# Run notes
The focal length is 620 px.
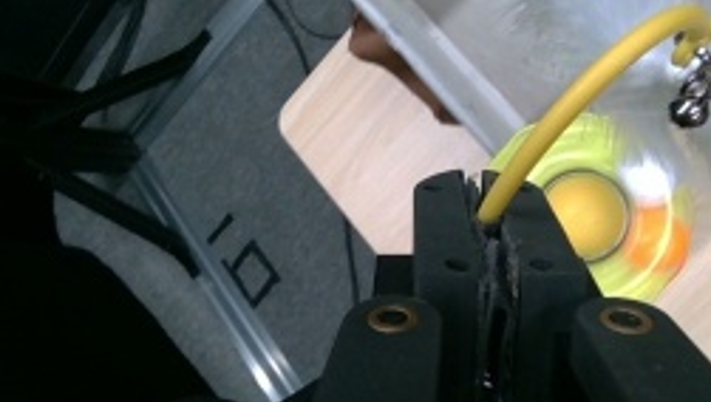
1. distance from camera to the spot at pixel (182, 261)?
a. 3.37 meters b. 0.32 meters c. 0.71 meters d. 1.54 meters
d. 1.54 meters
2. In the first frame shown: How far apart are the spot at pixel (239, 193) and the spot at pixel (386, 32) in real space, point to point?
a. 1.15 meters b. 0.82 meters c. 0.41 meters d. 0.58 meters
a. 1.15 meters
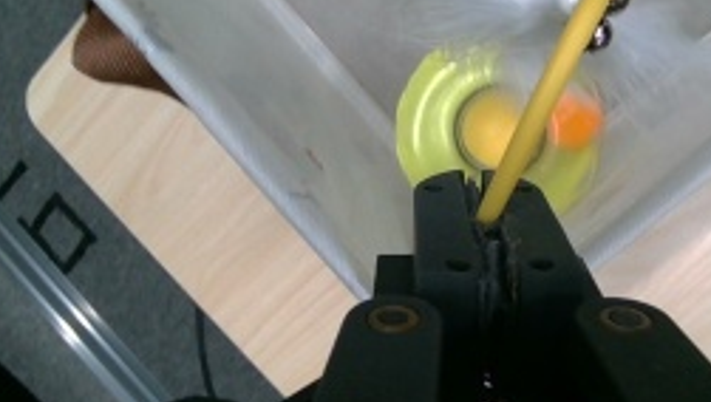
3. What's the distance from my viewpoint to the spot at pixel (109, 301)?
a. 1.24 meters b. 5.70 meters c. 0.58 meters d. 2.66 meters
a. 1.24 meters
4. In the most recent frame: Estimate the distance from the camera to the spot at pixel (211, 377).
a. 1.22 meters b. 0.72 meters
a. 1.22 meters
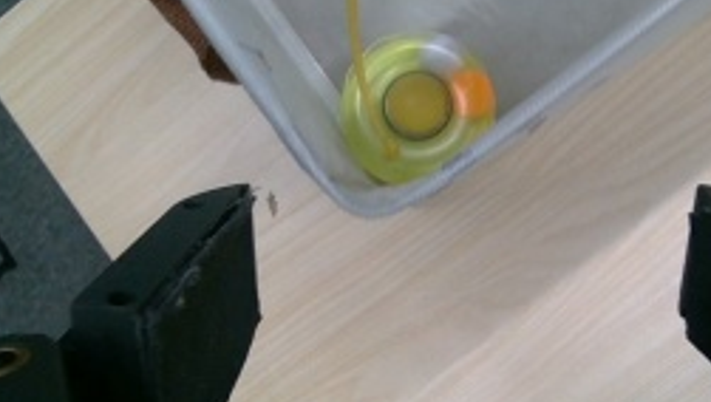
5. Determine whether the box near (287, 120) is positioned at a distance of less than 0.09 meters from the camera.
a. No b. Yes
a. No
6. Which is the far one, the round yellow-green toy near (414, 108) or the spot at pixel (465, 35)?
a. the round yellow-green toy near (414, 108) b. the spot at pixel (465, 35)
b. the spot at pixel (465, 35)
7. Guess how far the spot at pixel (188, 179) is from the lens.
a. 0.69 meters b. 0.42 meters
b. 0.42 meters
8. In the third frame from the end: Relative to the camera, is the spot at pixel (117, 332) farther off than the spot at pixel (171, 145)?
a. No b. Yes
a. No
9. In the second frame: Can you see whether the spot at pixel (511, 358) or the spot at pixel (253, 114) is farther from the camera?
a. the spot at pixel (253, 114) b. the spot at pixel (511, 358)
a. the spot at pixel (253, 114)
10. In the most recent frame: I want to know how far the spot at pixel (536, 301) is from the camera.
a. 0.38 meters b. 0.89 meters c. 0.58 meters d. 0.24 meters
a. 0.38 meters
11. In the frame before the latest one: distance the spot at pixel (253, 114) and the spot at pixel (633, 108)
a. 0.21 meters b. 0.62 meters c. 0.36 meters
a. 0.21 meters
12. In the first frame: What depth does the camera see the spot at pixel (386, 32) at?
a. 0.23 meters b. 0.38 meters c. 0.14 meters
b. 0.38 meters
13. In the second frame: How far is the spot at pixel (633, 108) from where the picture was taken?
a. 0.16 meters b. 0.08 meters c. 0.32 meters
c. 0.32 meters
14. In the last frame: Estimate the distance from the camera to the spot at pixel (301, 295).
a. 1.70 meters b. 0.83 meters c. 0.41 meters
c. 0.41 meters
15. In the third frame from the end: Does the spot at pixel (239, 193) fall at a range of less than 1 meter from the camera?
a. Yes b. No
b. No
